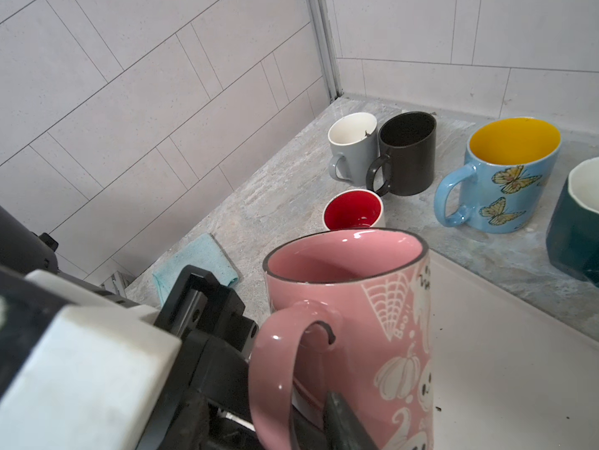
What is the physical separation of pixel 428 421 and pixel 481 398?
8.71 inches

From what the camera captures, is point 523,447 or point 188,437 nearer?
point 188,437

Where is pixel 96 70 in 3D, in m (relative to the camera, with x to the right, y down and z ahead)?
(-0.369, -0.260, 0.488)

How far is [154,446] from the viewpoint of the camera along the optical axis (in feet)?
0.285

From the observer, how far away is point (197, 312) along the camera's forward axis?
0.128 m

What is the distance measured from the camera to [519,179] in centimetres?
35.4

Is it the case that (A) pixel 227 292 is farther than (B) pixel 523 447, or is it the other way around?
(B) pixel 523 447

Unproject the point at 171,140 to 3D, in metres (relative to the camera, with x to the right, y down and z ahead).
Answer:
(-0.289, -0.174, 0.613)

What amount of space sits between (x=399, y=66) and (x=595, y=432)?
24.74 inches

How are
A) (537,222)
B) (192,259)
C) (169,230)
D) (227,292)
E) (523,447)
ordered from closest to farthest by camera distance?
(227,292)
(523,447)
(537,222)
(192,259)
(169,230)

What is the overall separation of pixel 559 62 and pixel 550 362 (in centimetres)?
40.7

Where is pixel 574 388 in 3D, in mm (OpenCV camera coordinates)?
(265, 149, 300)

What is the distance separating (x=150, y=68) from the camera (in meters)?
0.542

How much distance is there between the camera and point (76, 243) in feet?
1.833

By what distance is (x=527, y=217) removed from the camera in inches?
15.92

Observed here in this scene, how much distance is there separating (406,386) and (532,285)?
33.5 centimetres

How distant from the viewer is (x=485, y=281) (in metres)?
0.377

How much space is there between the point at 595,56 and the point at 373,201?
34.1 cm

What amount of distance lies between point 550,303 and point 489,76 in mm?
384

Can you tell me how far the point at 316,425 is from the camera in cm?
12.1

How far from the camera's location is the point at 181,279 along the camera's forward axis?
122mm

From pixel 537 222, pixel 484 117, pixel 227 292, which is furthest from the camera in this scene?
pixel 484 117
